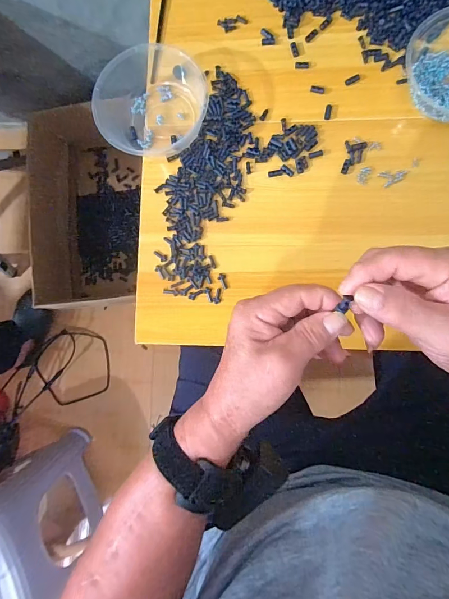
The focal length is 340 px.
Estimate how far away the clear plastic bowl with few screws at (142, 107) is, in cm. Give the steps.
Edge pixels: (91, 100), (208, 100)
Real size ≈ 15.4 cm
Size in the image = 208 − 91 = 117 px
Depth = focal length × real size / size in the image = 340 × 15.4 / 117 = 44.8 cm
